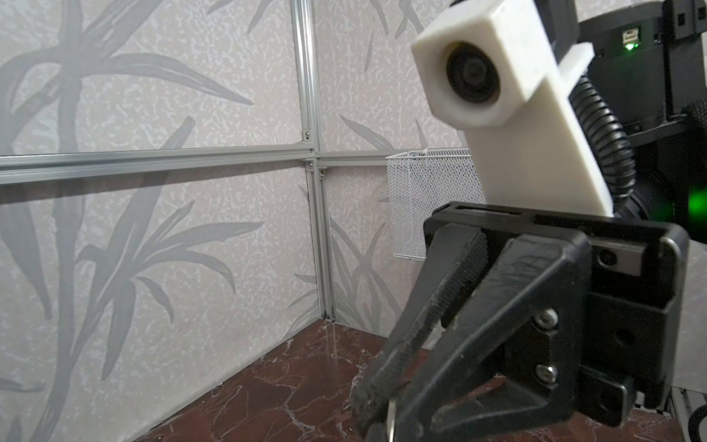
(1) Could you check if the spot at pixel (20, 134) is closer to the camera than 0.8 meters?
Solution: Yep
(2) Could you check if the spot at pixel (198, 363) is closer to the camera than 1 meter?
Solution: Yep
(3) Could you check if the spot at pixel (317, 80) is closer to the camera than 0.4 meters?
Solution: Nope
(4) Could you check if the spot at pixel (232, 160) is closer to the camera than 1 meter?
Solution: Yep
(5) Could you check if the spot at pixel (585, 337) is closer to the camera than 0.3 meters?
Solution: Yep
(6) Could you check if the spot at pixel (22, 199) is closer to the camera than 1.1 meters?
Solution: Yep
